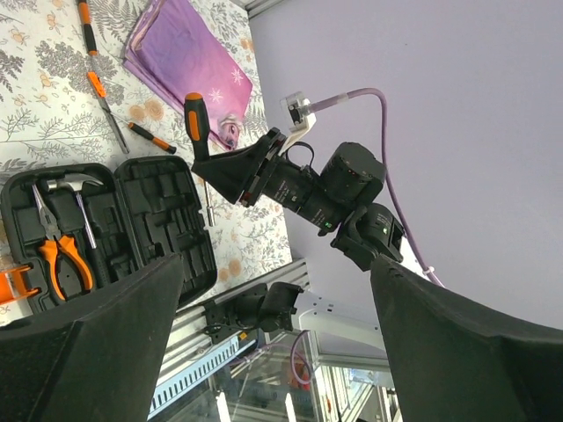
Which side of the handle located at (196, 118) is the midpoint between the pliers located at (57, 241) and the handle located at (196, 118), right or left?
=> left
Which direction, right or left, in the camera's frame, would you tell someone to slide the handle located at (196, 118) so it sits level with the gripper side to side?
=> right
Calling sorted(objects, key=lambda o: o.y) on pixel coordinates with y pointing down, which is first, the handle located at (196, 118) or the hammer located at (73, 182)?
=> the handle
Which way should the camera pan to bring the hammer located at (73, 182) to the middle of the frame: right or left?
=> left
